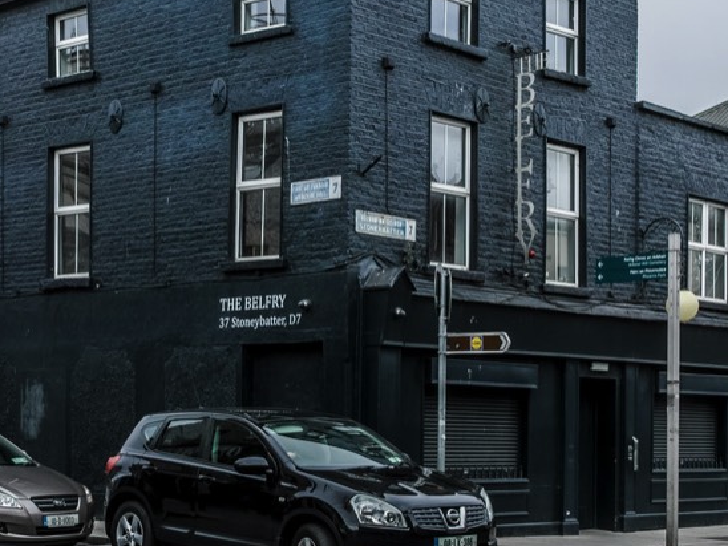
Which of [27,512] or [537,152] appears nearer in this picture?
[27,512]

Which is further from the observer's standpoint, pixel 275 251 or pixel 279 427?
pixel 275 251

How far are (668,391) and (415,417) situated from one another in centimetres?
336

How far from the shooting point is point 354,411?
18.3 metres

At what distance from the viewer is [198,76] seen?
67.6ft

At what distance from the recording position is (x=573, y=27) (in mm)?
22043

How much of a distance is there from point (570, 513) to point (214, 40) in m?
8.19

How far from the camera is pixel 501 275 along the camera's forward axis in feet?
66.5

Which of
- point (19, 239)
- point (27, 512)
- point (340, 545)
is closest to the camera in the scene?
point (340, 545)

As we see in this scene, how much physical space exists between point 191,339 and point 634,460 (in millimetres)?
6693

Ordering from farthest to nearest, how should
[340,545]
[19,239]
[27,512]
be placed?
[19,239], [27,512], [340,545]

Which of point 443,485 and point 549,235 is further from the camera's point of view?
point 549,235

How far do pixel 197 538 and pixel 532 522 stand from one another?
22.5ft

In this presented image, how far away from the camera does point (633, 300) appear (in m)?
22.2

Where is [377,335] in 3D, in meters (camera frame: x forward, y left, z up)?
(18.14, -0.17, -0.76)

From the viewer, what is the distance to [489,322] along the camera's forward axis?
19545mm

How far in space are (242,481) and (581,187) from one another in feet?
30.6

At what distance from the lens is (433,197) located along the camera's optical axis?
1971 cm

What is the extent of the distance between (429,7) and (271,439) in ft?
25.9

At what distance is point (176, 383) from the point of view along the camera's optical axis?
2057cm

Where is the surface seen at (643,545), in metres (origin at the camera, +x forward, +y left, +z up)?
(18.86, -3.56, -3.47)

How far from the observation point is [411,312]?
1853 centimetres

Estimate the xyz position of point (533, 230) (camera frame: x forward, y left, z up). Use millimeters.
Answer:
(20521, -2347, 589)
